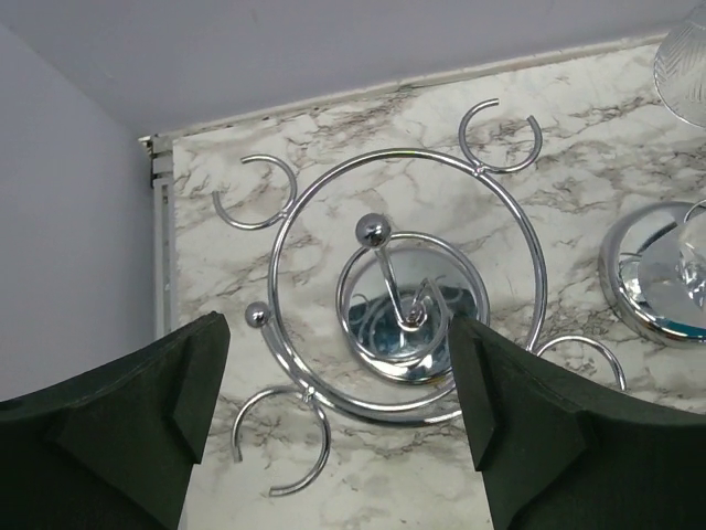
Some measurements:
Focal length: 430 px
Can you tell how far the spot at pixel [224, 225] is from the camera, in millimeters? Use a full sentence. The camera is separated from the spot at pixel [224, 225] by 511 millimeters.
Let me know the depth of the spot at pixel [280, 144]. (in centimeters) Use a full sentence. From the viewpoint of this photo, the spot at pixel [280, 144] is 52.9 centimeters away.
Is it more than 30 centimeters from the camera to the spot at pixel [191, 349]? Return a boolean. False
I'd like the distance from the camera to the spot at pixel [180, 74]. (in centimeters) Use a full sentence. The camera is separated from the spot at pixel [180, 74] by 47.9 centimeters.
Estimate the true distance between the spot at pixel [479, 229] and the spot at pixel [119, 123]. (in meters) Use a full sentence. The Euclidean distance from the spot at pixel [479, 229] to the spot at pixel [119, 123] measures 0.458 meters.
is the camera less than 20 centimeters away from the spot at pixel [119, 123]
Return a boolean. False
